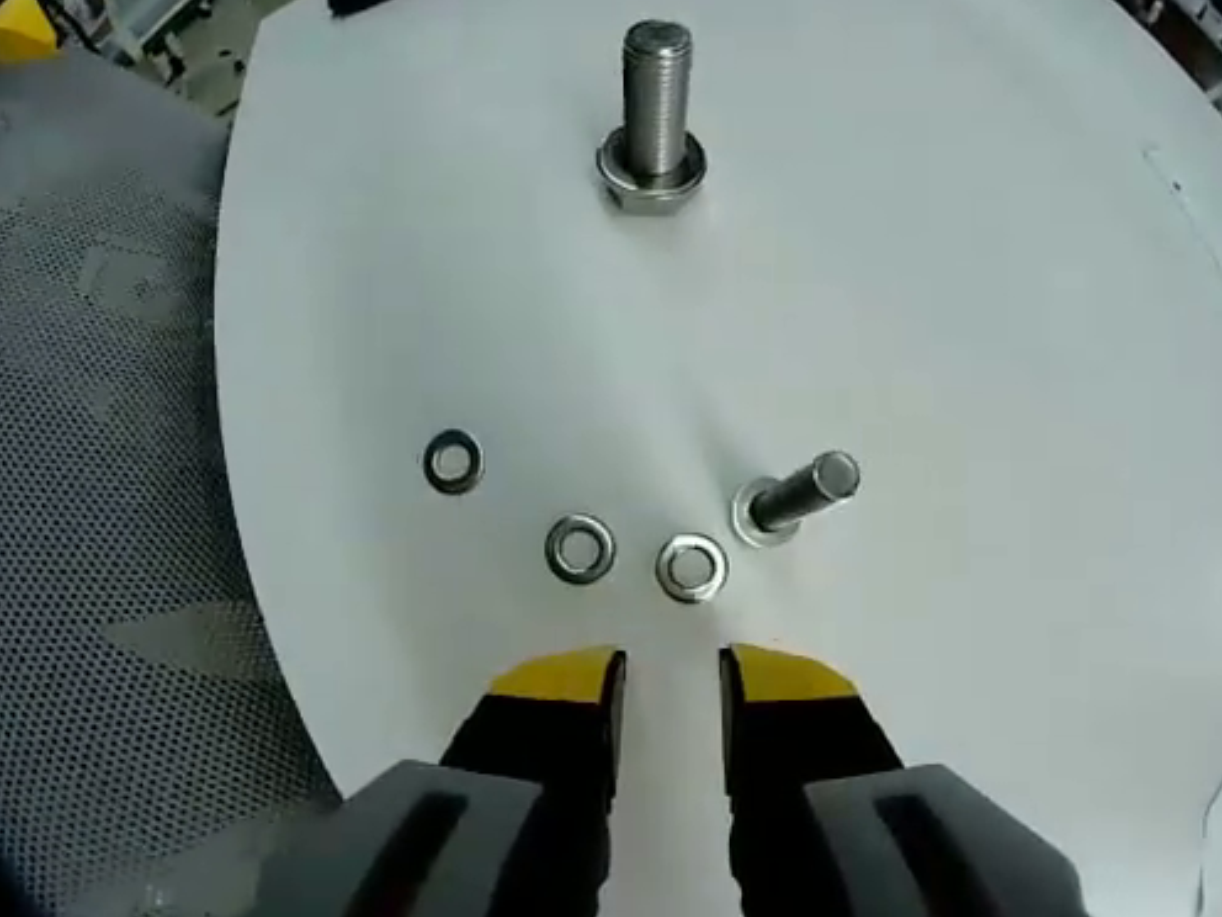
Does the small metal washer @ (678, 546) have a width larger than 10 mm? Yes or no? yes
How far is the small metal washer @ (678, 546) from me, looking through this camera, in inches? 5.7
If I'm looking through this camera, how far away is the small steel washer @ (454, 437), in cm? 15.1
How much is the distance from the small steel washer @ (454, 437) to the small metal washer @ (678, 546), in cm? 7.5
